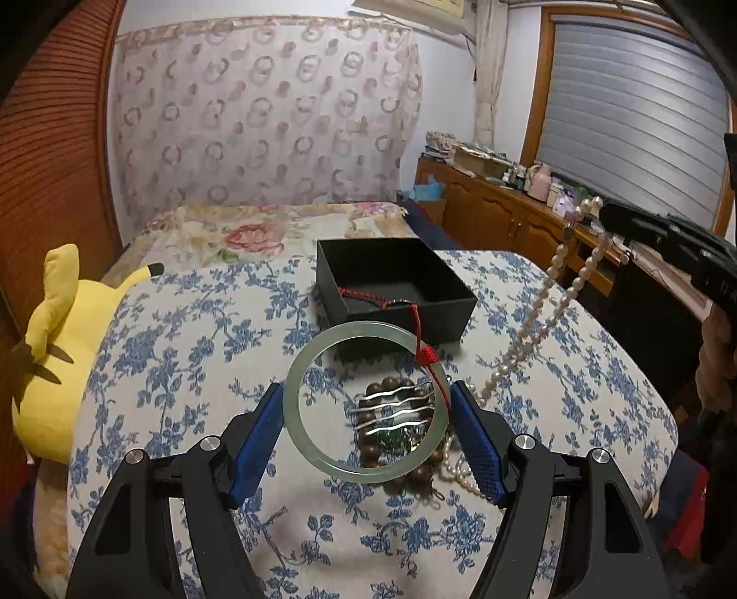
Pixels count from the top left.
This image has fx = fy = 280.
the wooden sideboard at pixel [507, 212] distance from lens	1.44 meters
estimated depth of the open black box at pixel [450, 308]	0.25 meters
the spot at [546, 418] distance from lens	0.22 meters
the spot at [351, 166] camera distance	1.97 meters
lens-to-spot at [357, 216] distance	1.32 meters
measured distance the spot at [482, 217] to the wooden sideboard at pixel [507, 212]	0.21 meters
the spot at [482, 217] distance to camera	1.62 meters
